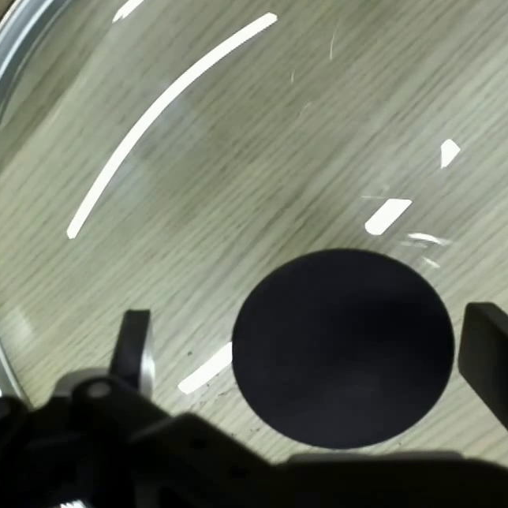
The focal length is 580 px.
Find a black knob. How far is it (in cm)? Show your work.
Location: (342, 349)
Endpoints: (232, 349), (454, 349)
Apparent size = 454 − 232 = 222 px
True size ≈ 5.7 cm
Depth = focal length × true size ÷ apparent size = 580 × 5.7 ÷ 222 = 14.9 cm
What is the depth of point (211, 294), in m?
0.222
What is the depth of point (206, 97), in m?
0.202
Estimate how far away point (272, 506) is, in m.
0.076
